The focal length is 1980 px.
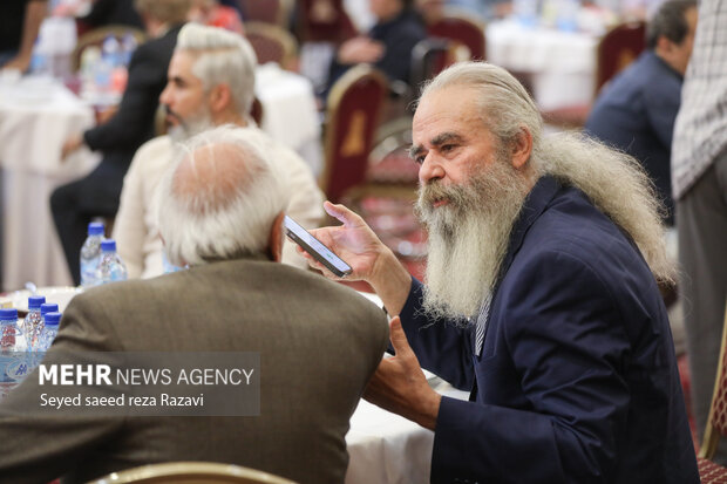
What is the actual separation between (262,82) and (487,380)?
751 centimetres

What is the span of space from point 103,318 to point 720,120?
11.6ft

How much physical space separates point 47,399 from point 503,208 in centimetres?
132

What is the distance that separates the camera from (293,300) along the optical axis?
315 cm

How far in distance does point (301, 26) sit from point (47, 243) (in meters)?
9.80

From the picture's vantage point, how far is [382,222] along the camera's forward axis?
40.8 feet

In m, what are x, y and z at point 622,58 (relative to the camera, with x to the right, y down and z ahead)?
(1.68, -1.20, 12.91)

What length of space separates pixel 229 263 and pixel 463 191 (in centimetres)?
99

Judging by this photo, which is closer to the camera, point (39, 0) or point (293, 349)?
point (293, 349)

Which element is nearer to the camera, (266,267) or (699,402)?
(266,267)

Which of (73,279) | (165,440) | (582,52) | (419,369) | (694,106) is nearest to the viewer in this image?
(165,440)

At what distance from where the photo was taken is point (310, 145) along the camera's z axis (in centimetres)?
1170

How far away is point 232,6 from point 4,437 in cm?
1287

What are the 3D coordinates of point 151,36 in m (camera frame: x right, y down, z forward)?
(-0.98, -0.95, 9.15)

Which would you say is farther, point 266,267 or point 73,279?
point 73,279

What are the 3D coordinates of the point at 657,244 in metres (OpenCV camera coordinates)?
(0.61, 0.00, 4.13)

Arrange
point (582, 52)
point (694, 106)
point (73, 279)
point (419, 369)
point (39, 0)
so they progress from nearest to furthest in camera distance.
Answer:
point (419, 369) < point (694, 106) < point (73, 279) < point (39, 0) < point (582, 52)

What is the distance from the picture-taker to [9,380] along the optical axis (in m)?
4.02

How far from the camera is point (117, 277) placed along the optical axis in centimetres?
537

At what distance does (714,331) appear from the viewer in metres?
6.44

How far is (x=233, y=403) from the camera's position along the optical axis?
3.04 metres

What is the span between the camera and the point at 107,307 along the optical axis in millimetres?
2933

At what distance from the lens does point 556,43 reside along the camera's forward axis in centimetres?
1519
